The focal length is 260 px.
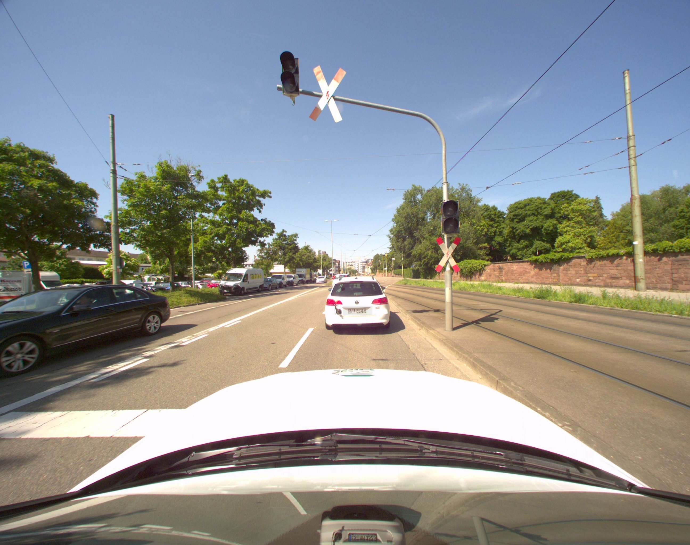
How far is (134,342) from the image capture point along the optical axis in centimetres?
630

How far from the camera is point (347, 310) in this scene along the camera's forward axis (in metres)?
6.05

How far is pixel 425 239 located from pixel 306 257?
25.5 metres

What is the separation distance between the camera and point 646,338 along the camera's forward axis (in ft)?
16.1

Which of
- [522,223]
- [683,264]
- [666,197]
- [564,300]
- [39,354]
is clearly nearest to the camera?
[39,354]

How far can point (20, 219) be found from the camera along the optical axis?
1577cm

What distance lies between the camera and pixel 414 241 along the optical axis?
49.4m

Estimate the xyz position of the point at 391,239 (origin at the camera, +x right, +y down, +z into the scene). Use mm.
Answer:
(9058, -6717, 56290)

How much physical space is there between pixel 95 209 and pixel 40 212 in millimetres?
2498

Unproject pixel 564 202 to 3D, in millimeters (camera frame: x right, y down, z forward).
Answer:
(60761, -19266, 73131)

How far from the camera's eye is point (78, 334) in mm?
5167

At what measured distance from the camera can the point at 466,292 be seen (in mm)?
17435

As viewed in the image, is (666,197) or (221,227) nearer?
(221,227)

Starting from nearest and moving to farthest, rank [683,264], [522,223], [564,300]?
[564,300]
[683,264]
[522,223]

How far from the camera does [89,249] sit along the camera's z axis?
65.6ft

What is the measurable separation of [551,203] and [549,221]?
7.59 meters

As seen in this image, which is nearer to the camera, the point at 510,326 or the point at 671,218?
the point at 510,326

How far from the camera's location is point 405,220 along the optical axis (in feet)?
156

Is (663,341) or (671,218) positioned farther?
(671,218)

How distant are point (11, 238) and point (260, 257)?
2293 cm

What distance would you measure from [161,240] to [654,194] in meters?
91.2

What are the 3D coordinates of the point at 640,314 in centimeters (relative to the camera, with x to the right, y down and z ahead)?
(840, 123, 745)

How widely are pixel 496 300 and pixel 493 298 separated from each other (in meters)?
0.45
